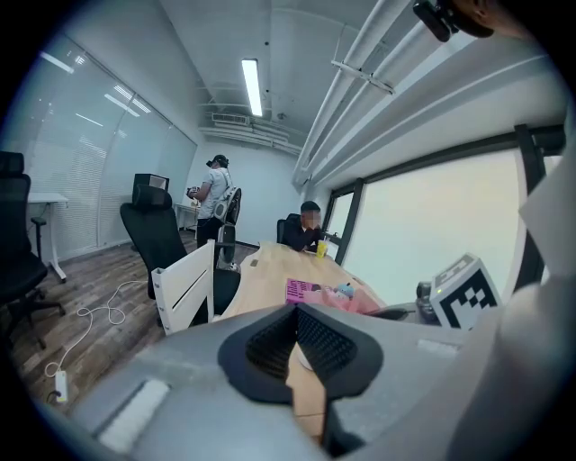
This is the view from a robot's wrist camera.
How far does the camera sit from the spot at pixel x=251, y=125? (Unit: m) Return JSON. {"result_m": 2.60}
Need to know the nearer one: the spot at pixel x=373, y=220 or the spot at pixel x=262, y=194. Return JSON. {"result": "spot at pixel x=373, y=220"}
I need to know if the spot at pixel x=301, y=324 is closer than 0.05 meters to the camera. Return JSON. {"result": false}
